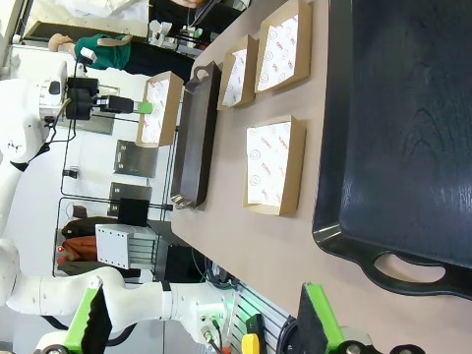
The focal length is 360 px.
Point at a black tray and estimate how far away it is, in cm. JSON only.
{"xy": [197, 170], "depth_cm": 95.7}
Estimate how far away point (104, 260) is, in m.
2.172
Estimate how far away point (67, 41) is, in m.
2.790
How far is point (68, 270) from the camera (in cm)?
394.0
